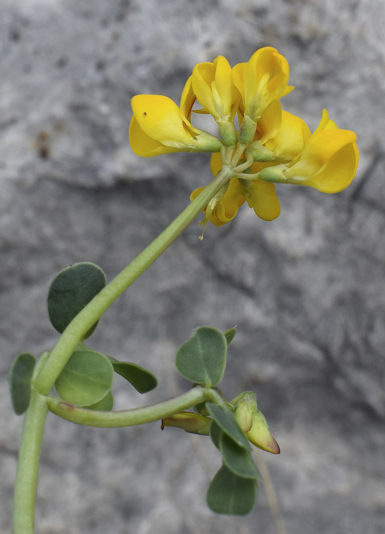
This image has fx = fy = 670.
the green stem at (x=122, y=283) actual length (cm) = 3.2
3D distance between the green leaf at (x=74, y=293) and the flower cluster at (x=254, y=139) (cm) = 3.1
width across the flower cluster (cm) = 2.9
lens-to-flower cluster distance (cm) = 8.7
